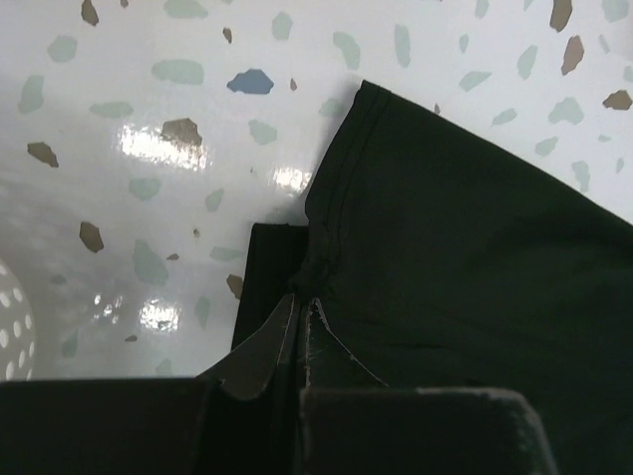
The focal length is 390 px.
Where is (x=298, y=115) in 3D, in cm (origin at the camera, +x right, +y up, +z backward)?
(-0.8, 5.6, -17.9)

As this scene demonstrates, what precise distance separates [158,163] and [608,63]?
240 millimetres

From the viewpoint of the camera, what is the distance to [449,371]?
0.212m

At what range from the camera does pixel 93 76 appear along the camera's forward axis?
16.0 cm

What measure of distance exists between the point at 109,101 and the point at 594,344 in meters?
0.289

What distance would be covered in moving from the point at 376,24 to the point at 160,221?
0.440 ft

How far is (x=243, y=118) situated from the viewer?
6.86 inches

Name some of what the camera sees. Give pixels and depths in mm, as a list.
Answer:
- table (148,108): 166 mm

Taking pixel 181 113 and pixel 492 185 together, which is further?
pixel 492 185

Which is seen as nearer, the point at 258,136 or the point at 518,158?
the point at 258,136

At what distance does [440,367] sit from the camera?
0.690ft

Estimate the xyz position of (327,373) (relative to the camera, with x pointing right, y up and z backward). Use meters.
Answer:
(0.002, -0.027, -0.077)

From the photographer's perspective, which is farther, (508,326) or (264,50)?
(508,326)

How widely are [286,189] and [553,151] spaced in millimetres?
148

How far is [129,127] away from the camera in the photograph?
16.5 centimetres

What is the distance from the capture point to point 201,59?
0.168m

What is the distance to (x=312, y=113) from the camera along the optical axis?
180mm

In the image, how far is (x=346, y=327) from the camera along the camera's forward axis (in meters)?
0.198
